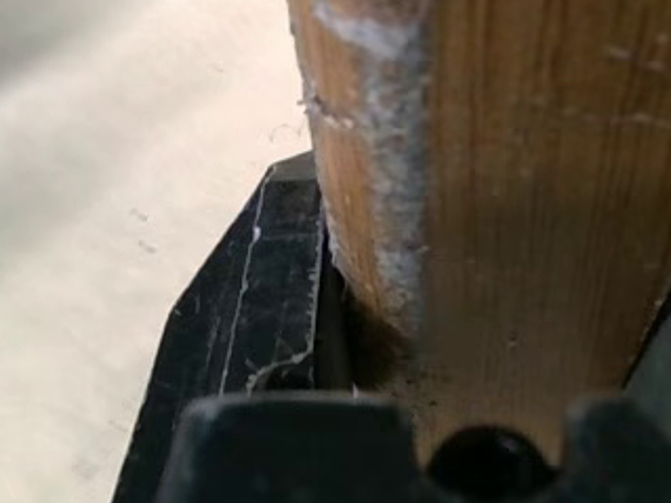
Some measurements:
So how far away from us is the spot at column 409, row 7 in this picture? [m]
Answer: Its depth is about 0.058 m.
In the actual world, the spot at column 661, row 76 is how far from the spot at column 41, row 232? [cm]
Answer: Roughly 19.8 cm.
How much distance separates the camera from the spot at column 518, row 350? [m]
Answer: 0.072 m, roughly.
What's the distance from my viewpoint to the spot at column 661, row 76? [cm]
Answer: About 5.7 cm from the camera.
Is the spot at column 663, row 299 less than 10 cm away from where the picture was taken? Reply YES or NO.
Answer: YES.
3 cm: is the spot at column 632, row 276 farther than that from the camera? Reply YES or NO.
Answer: YES.
